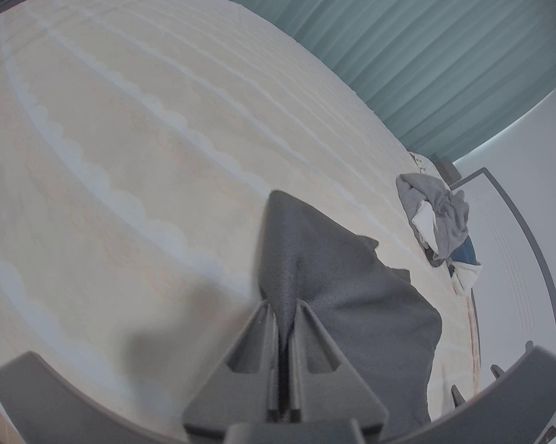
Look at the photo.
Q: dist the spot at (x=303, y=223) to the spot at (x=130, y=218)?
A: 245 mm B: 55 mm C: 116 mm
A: C: 116 mm
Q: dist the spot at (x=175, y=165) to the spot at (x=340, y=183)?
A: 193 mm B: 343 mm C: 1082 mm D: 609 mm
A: A: 193 mm
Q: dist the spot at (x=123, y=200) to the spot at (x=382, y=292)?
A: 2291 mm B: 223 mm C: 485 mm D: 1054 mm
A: B: 223 mm
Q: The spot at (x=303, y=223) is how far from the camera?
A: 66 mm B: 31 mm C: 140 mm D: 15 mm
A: C: 140 mm
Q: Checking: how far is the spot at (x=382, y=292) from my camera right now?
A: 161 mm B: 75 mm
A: A: 161 mm
